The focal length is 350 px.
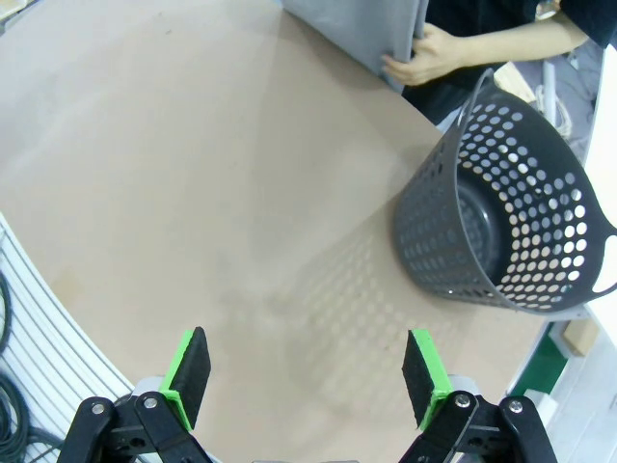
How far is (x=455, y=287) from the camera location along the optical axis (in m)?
0.378

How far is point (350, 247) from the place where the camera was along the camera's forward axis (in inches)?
18.62

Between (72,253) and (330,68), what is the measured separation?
0.483m

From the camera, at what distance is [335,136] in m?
0.502

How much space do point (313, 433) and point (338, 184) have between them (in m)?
0.343

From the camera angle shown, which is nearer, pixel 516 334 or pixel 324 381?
pixel 324 381

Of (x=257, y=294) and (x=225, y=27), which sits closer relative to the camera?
(x=257, y=294)

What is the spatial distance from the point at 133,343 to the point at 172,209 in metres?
0.183

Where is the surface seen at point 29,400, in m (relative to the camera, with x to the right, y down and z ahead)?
(-0.505, 0.287, 0.436)

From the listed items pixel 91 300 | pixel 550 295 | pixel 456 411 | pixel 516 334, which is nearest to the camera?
pixel 456 411

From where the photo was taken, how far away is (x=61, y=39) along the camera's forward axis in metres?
0.457

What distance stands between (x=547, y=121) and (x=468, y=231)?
0.214 metres

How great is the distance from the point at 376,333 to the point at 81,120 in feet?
1.777

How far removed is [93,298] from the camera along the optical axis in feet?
1.300

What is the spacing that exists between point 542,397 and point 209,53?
1664 millimetres

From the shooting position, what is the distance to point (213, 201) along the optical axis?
45.2cm

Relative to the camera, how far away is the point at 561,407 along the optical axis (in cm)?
116.9

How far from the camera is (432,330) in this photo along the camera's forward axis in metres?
0.472

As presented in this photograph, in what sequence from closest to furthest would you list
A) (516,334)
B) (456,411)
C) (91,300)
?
(456,411)
(91,300)
(516,334)

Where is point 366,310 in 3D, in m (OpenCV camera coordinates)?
(0.078, 0.092, 0.460)

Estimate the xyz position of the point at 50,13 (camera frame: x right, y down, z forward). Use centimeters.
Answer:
(-53.9, -47.7, 46.3)

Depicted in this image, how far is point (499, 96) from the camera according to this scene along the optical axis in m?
0.328

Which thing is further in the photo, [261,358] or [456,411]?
[261,358]
